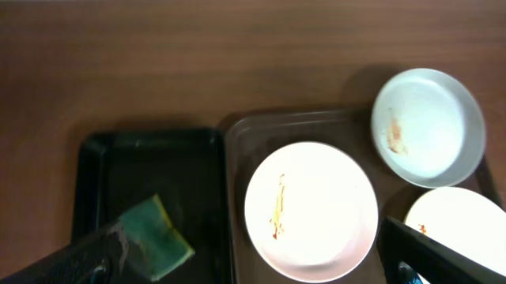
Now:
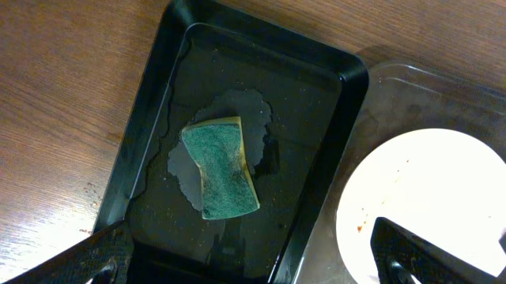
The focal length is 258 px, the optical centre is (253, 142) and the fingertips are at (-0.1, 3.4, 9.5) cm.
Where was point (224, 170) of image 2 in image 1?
[154, 236]
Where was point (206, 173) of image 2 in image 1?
[143, 244]
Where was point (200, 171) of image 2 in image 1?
[140, 247]
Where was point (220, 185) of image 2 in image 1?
[154, 248]
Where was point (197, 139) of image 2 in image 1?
[127, 221]
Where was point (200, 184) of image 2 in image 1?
[143, 257]
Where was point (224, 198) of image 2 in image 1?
[161, 255]
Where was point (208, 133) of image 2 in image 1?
[134, 214]
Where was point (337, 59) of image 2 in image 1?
[201, 134]
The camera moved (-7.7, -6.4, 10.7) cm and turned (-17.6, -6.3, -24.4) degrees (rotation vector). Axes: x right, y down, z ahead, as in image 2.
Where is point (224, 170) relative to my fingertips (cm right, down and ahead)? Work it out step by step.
Match in image 1: (154, 236)
Lens distortion: small
Without the rotation = (154, 236) rotated by (17.6, 6.3, 24.4) degrees = (176, 114)
Shift in y = 114 - 170 = -56 px
Pixels from centre = 114 - 142 = -28 px
Depth = (focal length * move down - pixels from centre * move ahead) / shift = (258 * (-6.4) - (-28) * 10.7) / (-56) = (-1651.2 - (-299.6)) / (-56) = -1351.6 / (-56) = 24.1 cm
Right of the camera = (x - centre x) * depth / focal length = (224 - 253) * 24.1 / 258 = -2.7 cm
Down from the camera = (y - centre y) * depth / focal length = (170 - 142) * 24.1 / 258 = 2.6 cm
From the fingertips = (right, down, depth) - fingertips = (-2.7, 2.6, 24.1) - (-0.1, 3.4, 9.5) = (-2.6, -0.8, 14.6) cm
Between the fingers? no
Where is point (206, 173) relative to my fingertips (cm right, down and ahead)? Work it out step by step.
Match in image 1: (143, 244)
Lens distortion: small
Without the rotation = (143, 244) rotated by (17.6, 6.3, 24.4) degrees = (165, 117)
Shift in y = 117 - 173 = -56 px
Pixels from centre = 117 - 142 = -25 px
Depth = (focal length * move down - pixels from centre * move ahead) / shift = (258 * (-6.4) - (-25) * 10.7) / (-56) = (-1651.2 - (-267.5)) / (-56) = -1383.7 / (-56) = 24.7 cm
Right of the camera = (x - centre x) * depth / focal length = (206 - 253) * 24.7 / 258 = -4.5 cm
Down from the camera = (y - centre y) * depth / focal length = (173 - 142) * 24.7 / 258 = 3.0 cm
From the fingertips = (right, down, depth) - fingertips = (-4.5, 3.0, 24.7) - (-0.1, 3.4, 9.5) = (-4.4, -0.4, 15.2) cm
Between the fingers? no
